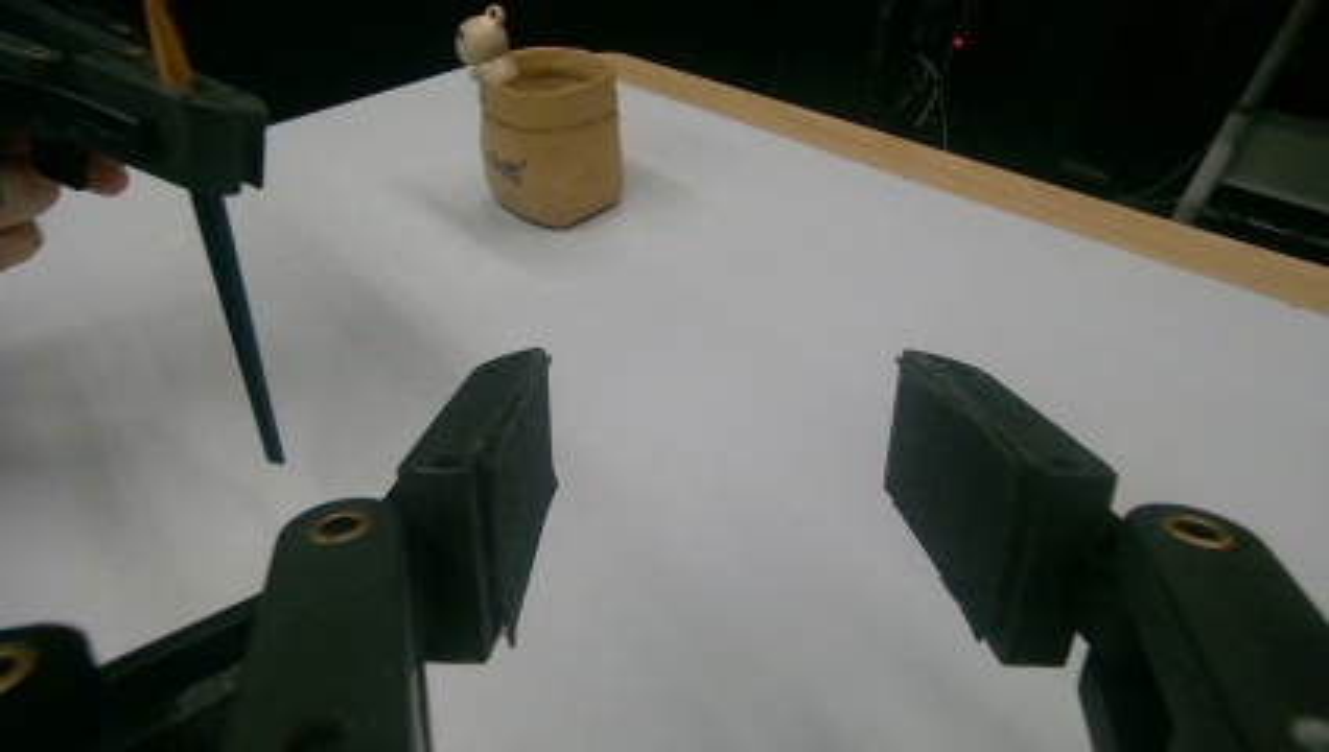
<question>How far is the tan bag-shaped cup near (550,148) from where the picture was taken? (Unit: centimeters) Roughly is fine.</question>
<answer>Approximately 36 centimeters.</answer>
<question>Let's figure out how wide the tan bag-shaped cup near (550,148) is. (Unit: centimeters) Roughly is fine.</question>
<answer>Approximately 7 centimeters.</answer>
